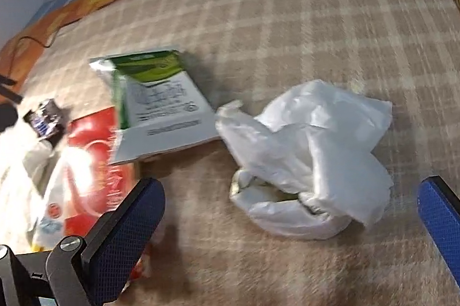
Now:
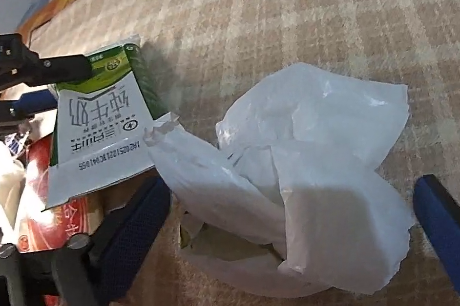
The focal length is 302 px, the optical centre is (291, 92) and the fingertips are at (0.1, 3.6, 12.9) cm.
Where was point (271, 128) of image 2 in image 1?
[300, 120]
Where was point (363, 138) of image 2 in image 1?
[361, 132]
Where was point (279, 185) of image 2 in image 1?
[310, 148]
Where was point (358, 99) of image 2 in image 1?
[357, 107]
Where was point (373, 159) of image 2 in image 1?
[367, 146]
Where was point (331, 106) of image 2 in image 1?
[339, 109]
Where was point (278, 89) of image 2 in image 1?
[302, 96]
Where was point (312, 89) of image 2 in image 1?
[326, 98]
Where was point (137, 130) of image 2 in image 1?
[198, 112]
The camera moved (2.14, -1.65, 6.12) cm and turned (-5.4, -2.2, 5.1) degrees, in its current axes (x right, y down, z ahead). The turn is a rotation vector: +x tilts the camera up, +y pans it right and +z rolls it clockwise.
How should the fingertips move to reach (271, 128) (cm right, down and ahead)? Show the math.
In image 1: (300, 120)
Lens distortion: small
Corrected for the turn = (300, 120) rotated by (5.4, 2.2, -5.1) degrees = (313, 90)
Parallax in x = 313 − 271 = 42 px
Pixels from centre = 313 − 291 = 22 px
Depth = (focal length × move right − pixels from centre × move ahead) / parallax = (302 × 2.14 − 22 × 6.12) / 42 = (646.28 − 134.64) / 42 = 511.64 / 42 = 12.2 cm
Right of the camera = (x − centre x) × depth / focal length = (271 − 291) × 12.2 / 302 = -0.8 cm
Down from the camera = (y − centre y) × depth / focal length = (128 − 92) × 12.2 / 302 = 1.5 cm
From the fingertips = (right, down, depth) − fingertips = (-0.8, 1.5, 12.2) − (0.1, 3.6, 12.9) = (-0.9, -2.1, -0.7) cm
Between the fingers? no
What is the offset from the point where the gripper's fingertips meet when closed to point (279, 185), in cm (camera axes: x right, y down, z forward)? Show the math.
In image 1: (310, 148)
Lens distortion: small
Corrected for the turn = (310, 148) rotated by (5.4, 2.2, -5.1) degrees = (325, 117)
Parallax in y = 117 − 185 = -68 px
Pixels from centre = 117 − 92 = 25 px
Depth = (focal length × move down − pixels from centre × move ahead) / parallax = (302 × (-1.65) − 25 × 6.12) / (-68) = (-498.3 − 153) / (-68) = -651.3 / (-68) = 9.6 cm
Right of the camera ≈ -0.4 cm
Down from the camera ≈ 3.1 cm
From the fingertips = (right, down, depth) − fingertips = (-0.4, 3.1, 9.6) − (0.1, 3.6, 12.9) = (-0.5, -0.5, -3.3) cm
Between the fingers? maybe
